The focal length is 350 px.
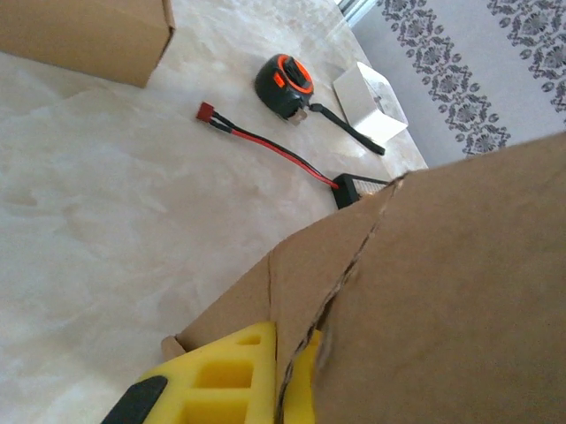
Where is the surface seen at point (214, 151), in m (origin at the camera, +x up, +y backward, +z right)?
(0.049, -0.271, -0.049)

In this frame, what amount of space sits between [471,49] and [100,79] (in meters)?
0.573

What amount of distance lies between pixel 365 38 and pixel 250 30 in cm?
38.0

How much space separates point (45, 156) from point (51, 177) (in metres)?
0.013

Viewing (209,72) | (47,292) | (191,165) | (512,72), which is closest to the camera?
(47,292)

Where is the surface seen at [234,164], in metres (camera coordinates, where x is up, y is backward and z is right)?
(0.040, -0.280, -0.034)

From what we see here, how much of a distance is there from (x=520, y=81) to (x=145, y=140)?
561 mm

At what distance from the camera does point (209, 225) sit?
0.238 meters

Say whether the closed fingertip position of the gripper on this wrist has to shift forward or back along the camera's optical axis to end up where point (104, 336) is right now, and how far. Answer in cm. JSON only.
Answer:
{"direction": "forward", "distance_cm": 7.7}

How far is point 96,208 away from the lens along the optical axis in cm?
19.5

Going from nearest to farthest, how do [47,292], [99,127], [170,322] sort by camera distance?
[47,292] → [170,322] → [99,127]

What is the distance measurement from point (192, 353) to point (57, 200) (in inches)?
6.00

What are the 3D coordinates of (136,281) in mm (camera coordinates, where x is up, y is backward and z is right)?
(-37, -192, -78)

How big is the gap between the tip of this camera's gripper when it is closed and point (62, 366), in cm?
12.0

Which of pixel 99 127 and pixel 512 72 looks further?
pixel 512 72

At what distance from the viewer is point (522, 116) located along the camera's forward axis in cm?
52.7

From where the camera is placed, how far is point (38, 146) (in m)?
0.189

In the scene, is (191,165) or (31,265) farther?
(191,165)

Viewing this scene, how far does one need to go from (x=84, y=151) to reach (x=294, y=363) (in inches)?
7.54

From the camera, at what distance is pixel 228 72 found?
0.326 m

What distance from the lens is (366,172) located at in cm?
41.4

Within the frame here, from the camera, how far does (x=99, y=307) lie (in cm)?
17.5

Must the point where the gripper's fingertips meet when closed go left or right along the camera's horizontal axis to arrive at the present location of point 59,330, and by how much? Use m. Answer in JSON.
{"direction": "left", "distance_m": 0.102}

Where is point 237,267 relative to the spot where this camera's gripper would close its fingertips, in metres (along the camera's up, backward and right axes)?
(-0.002, -0.145, -0.028)

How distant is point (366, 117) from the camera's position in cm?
42.1

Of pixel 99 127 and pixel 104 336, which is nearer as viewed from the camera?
pixel 104 336

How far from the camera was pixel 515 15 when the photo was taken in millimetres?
515
